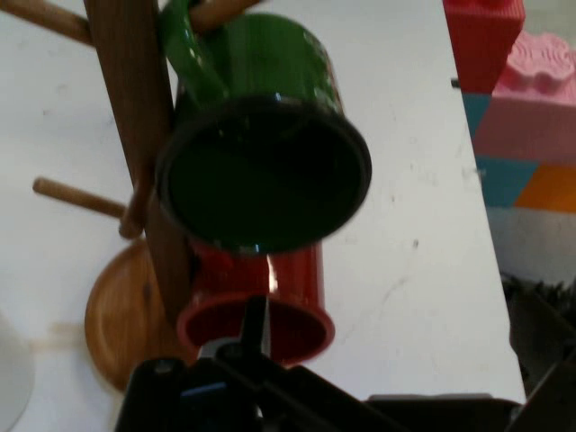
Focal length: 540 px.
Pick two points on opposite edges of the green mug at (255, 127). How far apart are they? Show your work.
Physical size ≈ 6.9 cm
Edge pixels: (175, 126), (354, 129)
Apparent size = √((354 − 175)² + (129 − 126)²) = 179 px
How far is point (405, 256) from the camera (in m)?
0.468
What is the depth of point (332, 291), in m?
0.447
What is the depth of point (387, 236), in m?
0.478
